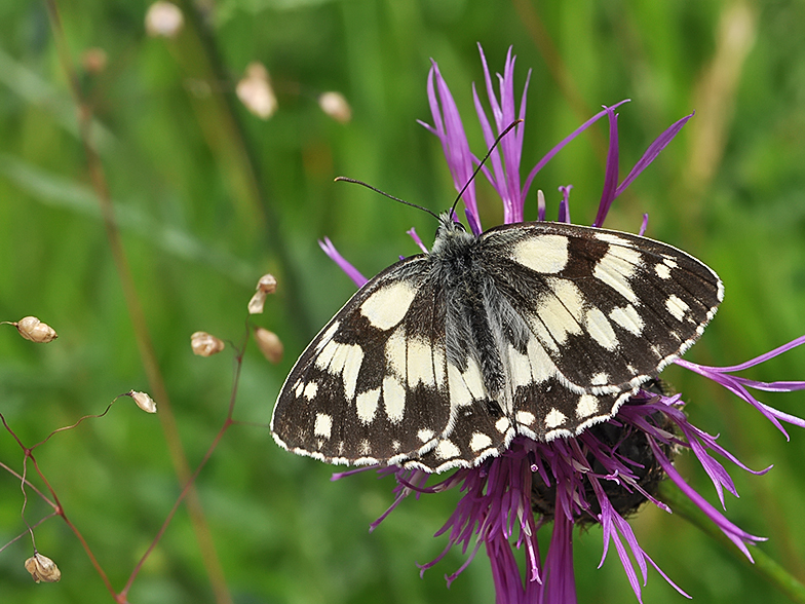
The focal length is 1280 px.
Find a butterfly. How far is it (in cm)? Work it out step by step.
Position in the image: (493, 345)
Edge pixels: (271, 419), (715, 274)
Span in pixels = sqrt((715 - 271)^2 + (419 - 274)^2) = 467 px
Actual span: about 4.6 cm
Distance from the camera = focal length * actual span / span in pixels = 1280 * 4.6 / 467 = 12.6 cm
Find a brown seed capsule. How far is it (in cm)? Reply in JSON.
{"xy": [257, 91], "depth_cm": 14.8}
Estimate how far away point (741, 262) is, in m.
0.180
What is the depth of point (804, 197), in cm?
16.8
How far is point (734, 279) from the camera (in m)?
0.178
